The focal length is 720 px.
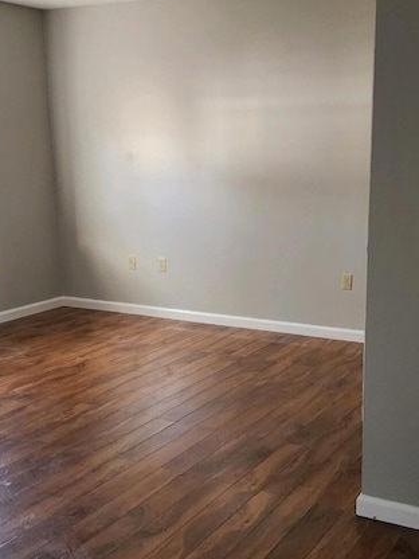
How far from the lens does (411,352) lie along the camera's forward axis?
2548 mm

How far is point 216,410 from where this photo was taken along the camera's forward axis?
153 inches

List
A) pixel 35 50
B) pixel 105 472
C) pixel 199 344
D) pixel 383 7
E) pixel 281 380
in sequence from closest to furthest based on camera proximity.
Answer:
pixel 383 7
pixel 105 472
pixel 281 380
pixel 199 344
pixel 35 50

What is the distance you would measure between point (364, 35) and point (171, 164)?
69.1 inches

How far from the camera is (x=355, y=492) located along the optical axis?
290 centimetres

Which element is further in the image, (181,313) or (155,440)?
(181,313)

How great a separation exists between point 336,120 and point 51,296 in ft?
9.63

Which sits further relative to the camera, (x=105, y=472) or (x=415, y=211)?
(x=105, y=472)

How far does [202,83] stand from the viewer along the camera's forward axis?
18.1 feet

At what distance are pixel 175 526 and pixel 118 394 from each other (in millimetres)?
1591

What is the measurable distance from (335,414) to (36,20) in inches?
165

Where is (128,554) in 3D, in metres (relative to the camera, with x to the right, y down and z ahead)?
(-0.29, 0.97, 2.50)

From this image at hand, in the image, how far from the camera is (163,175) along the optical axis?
582 centimetres

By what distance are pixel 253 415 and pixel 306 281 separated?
1.73 metres

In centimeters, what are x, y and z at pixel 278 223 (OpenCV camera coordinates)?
(51, -40, 534)

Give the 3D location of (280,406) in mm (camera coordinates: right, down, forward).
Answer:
(386, 696, 3905)

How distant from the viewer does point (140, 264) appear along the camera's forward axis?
6.05 meters

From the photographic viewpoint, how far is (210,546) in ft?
8.30

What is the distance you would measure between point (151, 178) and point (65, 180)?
899 millimetres

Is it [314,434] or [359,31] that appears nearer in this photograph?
[314,434]

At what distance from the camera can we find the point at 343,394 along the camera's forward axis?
405 centimetres

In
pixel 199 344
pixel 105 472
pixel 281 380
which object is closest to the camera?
pixel 105 472

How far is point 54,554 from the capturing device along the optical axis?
253 centimetres
